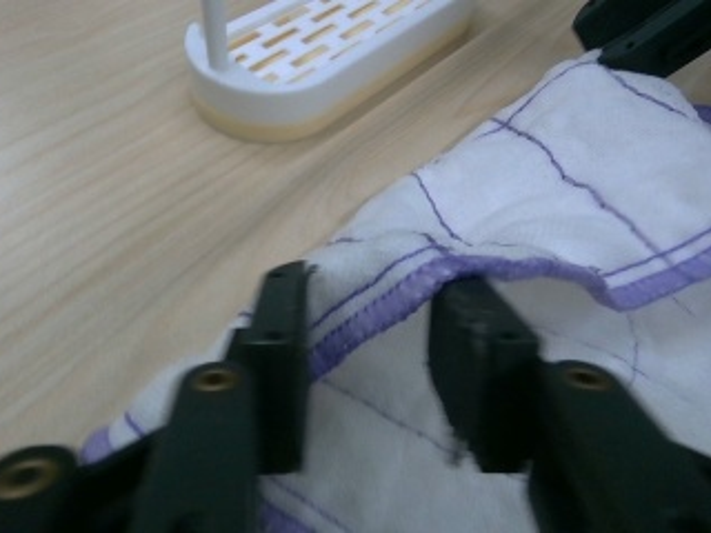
Operator: Which of pixel (638, 465) and pixel (572, 172) is at the greater distance from the camera?
Robot: Pixel (572, 172).
Operator: What's the z-distance of pixel (14, 285) from the camera? Measure in cm. A rough figure will do.
Robot: 15 centimeters.
Operator: Need depth of pixel (396, 121) from the camera. Measure in cm. A rough figure will do.
Robot: 21 centimeters.
Operator: Estimate, in the real 3D scene, the distance from pixel (147, 287) to pixel (14, 285). Measure in cm. A rough figure will do.
Robot: 4 centimeters.
Operator: Compare the depth of pixel (392, 485) and pixel (147, 287). Which is farther?
Robot: Pixel (147, 287).
Operator: Please verify whether the lens is less than 20 centimeters from pixel (456, 498). (yes/no)
Robot: Yes.
